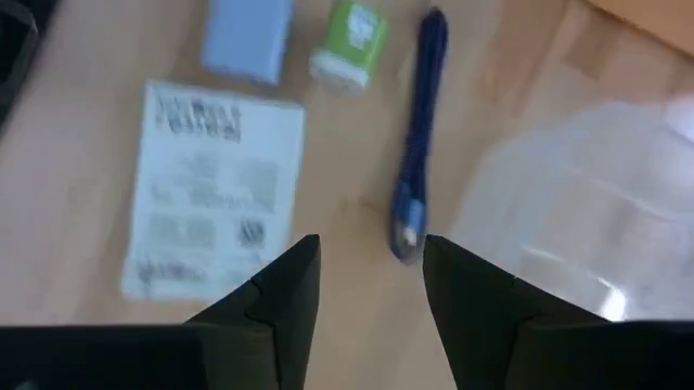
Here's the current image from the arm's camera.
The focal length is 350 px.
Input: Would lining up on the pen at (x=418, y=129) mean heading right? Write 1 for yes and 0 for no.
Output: 1
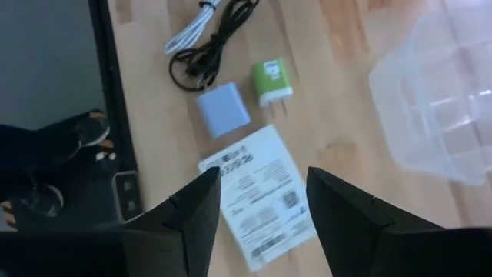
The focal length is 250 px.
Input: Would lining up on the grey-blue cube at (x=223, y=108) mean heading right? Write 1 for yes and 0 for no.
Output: 0
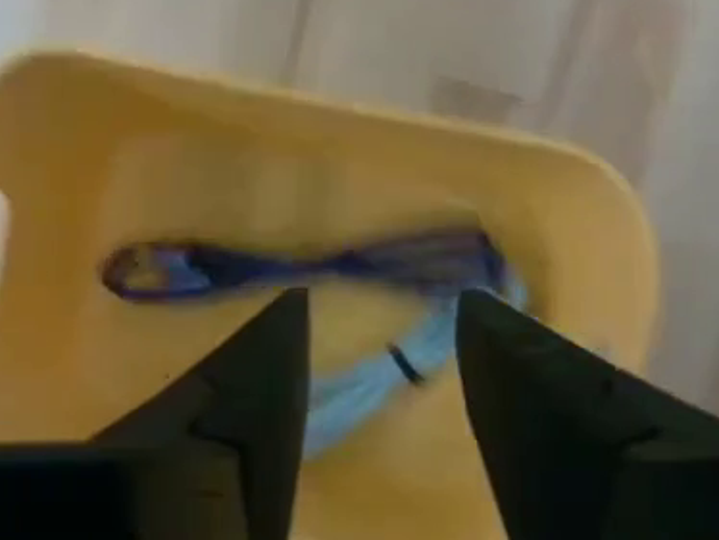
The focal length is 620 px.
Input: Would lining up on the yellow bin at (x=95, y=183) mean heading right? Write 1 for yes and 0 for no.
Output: 0
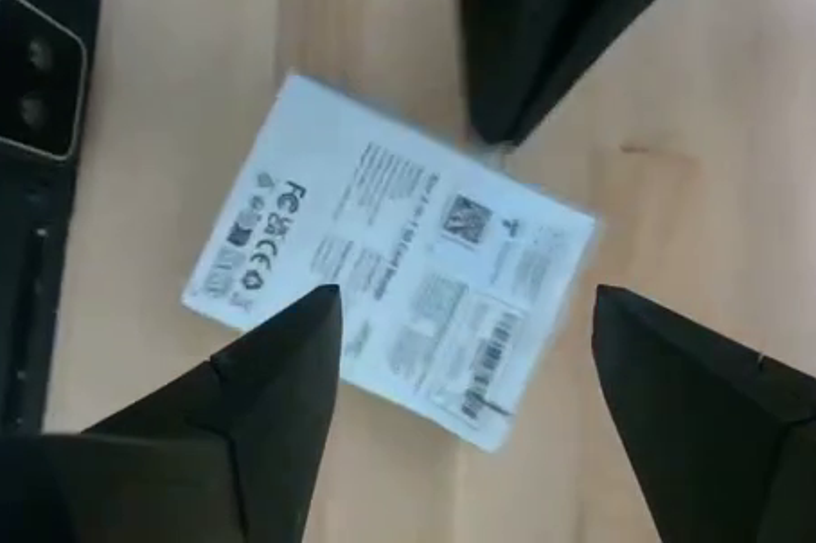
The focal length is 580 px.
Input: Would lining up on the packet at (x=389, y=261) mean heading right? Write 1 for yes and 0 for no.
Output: 0
